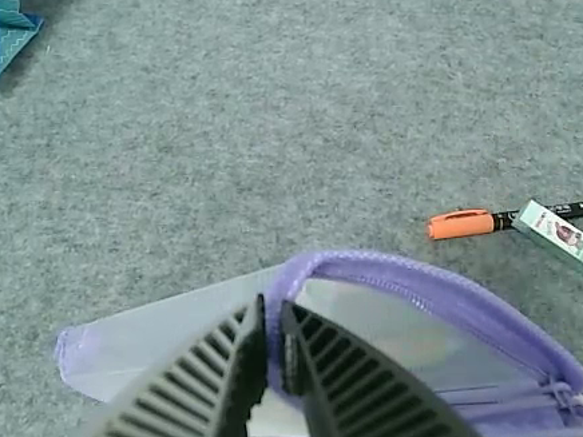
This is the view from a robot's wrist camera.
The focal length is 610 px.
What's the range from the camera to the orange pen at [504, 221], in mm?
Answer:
329mm
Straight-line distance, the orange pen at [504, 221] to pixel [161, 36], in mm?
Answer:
218mm
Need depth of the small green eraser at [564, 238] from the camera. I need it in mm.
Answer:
323mm
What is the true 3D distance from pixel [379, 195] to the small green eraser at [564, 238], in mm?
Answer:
101mm
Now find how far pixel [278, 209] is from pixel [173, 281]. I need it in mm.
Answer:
67mm
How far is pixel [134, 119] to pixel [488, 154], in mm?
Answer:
198mm
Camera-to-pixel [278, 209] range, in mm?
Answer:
329mm
